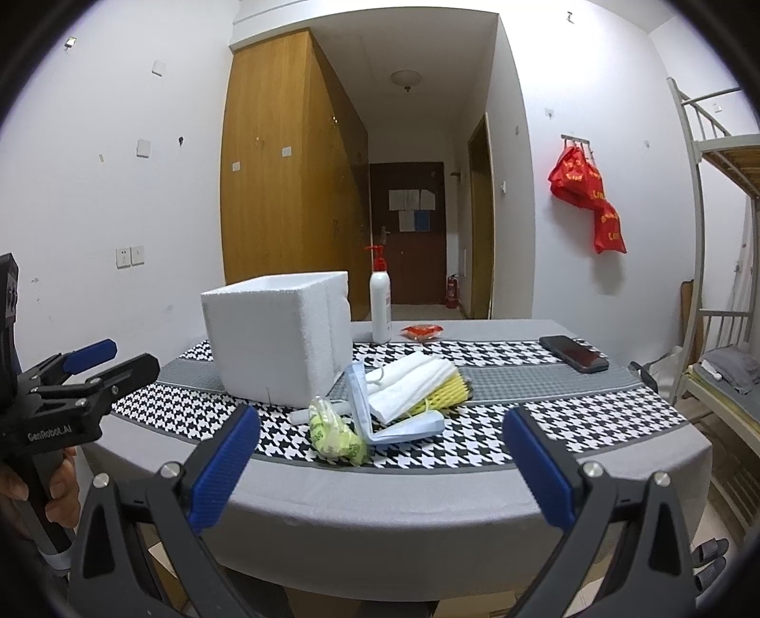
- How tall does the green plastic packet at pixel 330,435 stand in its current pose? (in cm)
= 4
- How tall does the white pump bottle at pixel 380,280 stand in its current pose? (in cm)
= 15
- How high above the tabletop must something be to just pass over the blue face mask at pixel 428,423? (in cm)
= 7
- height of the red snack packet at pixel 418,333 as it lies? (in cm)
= 2
